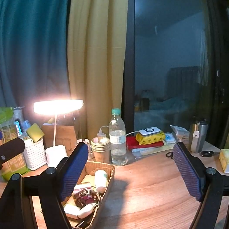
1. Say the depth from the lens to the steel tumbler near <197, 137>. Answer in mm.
Roughly 499mm
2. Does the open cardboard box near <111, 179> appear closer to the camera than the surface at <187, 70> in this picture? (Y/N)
Y
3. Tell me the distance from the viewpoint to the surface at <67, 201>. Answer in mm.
Roughly 335mm
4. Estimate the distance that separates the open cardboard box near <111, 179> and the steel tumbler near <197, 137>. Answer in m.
Roughly 0.404m
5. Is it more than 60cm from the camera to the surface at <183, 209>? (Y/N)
N
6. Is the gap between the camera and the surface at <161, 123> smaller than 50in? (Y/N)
Y
